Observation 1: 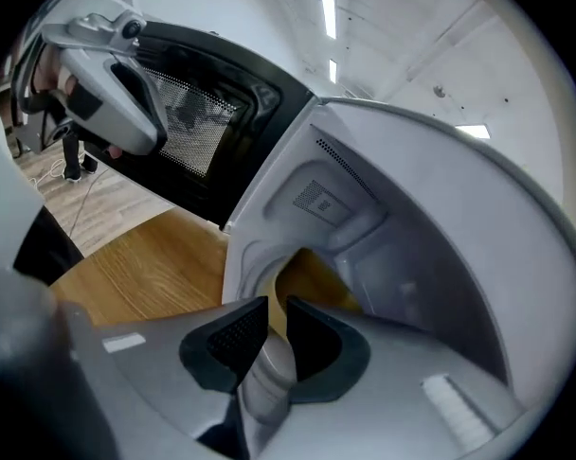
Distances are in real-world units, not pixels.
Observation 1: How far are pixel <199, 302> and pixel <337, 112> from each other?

25.7 cm

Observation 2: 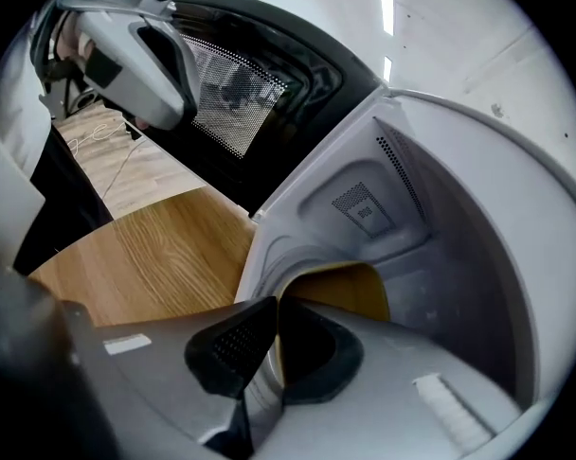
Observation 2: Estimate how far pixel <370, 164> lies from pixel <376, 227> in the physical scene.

Roughly 14.8 cm in a straight line.

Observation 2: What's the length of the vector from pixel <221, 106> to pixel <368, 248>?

Around 35.2 cm, point to point.

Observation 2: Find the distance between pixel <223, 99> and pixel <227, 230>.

Roughly 18.0 cm.

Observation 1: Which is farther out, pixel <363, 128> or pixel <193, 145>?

Pixel <193, 145>, by depth.

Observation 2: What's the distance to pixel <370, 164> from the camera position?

Close to 13.3 cm.

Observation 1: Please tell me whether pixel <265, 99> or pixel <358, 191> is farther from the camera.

Pixel <358, 191> sits farther back.

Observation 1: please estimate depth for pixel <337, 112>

It's roughly 9.3 cm from the lens.

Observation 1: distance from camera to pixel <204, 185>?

I'd say 19.1 cm.

